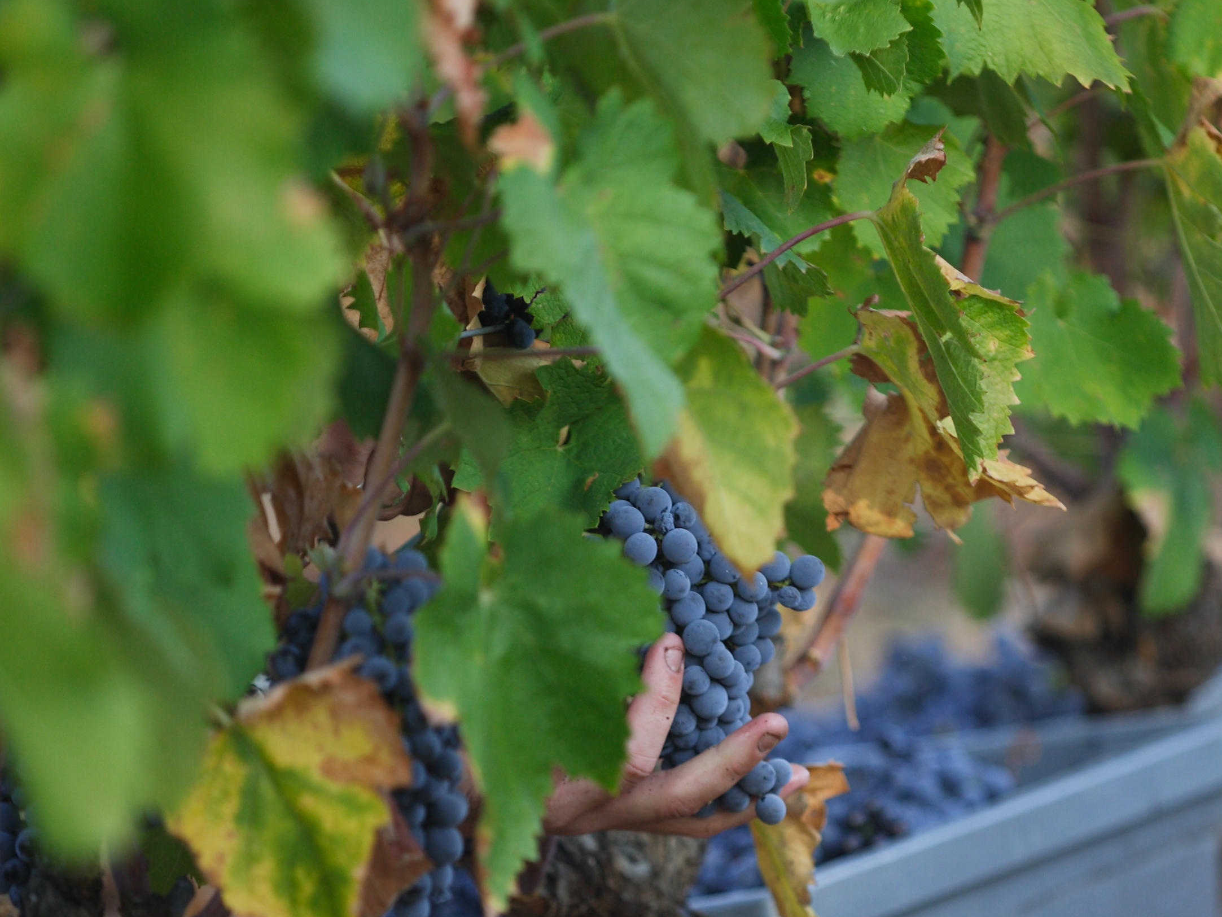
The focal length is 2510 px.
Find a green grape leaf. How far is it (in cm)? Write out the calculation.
Pixel: (533, 664)
Endpoints: (502, 901), (537, 517)
Apparent span = sqrt((537 - 502)**2 + (901 - 517)**2) = 386 px
Real span ~ 12.8 cm
Depth = focal length * real span / apparent span = 2510 * 12.8 / 386 = 83.2 cm
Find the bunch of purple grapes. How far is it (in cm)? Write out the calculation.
Pixel: (395, 681)
Endpoints: (367, 555), (446, 899)
Apparent span = sqrt((446 - 367)**2 + (899 - 555)**2) = 353 px
Real span ~ 12.8 cm
Depth = focal length * real span / apparent span = 2510 * 12.8 / 353 = 91.0 cm
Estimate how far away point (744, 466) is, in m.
0.877
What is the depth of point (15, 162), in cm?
69.7
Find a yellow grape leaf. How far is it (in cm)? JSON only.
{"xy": [298, 806], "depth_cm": 82.7}
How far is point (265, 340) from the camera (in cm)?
71.6
